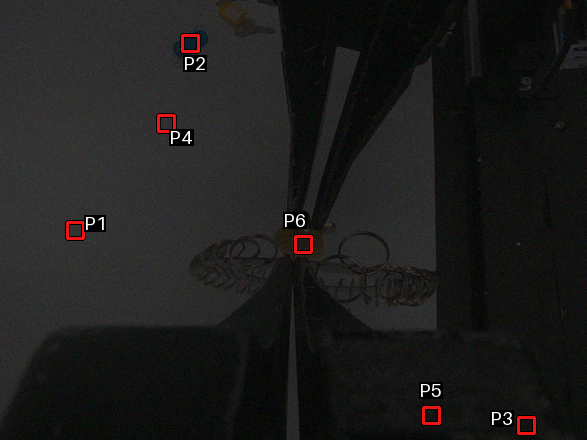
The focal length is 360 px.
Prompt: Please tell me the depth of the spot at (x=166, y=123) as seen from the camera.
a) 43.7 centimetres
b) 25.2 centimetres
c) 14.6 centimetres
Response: a

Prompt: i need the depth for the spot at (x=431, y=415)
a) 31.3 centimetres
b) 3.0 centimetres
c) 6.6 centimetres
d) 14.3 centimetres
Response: b

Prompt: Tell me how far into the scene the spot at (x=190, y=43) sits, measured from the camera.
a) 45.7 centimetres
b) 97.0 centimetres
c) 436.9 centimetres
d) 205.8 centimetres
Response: a

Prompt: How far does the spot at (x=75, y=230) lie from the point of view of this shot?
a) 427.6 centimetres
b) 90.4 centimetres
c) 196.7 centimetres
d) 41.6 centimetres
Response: d

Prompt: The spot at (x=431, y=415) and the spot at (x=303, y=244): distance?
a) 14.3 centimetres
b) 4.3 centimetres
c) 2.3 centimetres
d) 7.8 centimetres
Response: a

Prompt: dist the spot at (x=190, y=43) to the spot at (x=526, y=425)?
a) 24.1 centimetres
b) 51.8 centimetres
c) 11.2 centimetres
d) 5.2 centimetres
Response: b

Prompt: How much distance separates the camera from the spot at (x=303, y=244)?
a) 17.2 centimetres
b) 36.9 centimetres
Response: a

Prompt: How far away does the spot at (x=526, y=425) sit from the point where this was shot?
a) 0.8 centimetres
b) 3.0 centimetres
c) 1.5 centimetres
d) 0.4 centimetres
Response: b

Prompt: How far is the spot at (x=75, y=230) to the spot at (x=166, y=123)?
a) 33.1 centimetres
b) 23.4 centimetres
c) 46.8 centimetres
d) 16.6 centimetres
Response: d

